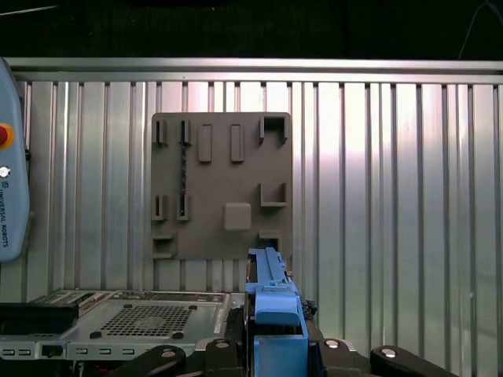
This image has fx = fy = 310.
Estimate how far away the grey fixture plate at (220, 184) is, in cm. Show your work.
Physical span ≈ 21.5 cm
Edges: (222, 112), (222, 259)
Span in the image = 259 − 112 = 147 px
Distance = focal length × physical span / span in the image = 310 × 21.5 / 147 = 45.3 cm
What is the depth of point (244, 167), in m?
0.456
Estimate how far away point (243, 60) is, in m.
0.470
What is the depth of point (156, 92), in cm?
46.9
